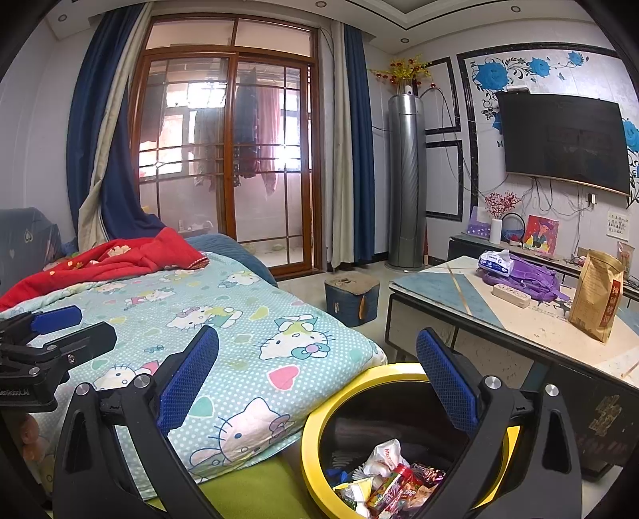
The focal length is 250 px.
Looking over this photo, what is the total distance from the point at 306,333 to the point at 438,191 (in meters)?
2.413

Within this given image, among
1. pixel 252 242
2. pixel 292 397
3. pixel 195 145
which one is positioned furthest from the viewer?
pixel 252 242

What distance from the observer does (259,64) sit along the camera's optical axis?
1719 mm

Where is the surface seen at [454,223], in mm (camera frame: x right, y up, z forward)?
(1369, 388, 2155)

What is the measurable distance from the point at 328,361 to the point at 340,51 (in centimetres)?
262.0

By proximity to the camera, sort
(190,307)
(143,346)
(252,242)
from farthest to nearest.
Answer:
(252,242) → (190,307) → (143,346)

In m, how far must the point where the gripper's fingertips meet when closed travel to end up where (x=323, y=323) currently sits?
0.248

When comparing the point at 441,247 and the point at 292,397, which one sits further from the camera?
the point at 441,247

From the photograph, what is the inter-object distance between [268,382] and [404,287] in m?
0.728

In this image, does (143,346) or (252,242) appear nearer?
(143,346)

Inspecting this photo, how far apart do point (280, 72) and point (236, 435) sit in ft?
8.615

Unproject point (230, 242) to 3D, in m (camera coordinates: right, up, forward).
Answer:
(-0.526, 0.122, 1.421)

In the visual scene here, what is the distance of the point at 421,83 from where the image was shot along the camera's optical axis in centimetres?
200.6

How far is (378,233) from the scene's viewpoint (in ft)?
8.289

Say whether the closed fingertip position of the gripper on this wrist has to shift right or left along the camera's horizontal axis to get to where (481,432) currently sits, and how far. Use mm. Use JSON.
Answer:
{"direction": "right", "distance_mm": 43}

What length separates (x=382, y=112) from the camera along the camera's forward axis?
223.7cm

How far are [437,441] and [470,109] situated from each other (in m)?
2.580

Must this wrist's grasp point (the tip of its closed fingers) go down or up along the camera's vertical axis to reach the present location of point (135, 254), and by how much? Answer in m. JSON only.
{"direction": "up", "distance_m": 0.059}

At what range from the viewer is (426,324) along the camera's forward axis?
0.782 m

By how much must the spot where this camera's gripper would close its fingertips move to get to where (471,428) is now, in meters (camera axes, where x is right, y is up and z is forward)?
(0.048, -0.016, -0.077)

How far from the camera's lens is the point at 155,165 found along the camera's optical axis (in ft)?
5.008

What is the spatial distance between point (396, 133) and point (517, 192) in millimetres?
1305

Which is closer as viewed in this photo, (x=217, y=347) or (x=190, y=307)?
(x=217, y=347)

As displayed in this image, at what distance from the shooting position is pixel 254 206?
2.082 m

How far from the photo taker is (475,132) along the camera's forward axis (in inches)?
67.62

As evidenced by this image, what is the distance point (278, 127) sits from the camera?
200.1 cm

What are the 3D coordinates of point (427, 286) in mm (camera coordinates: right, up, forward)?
(419, -91, 866)
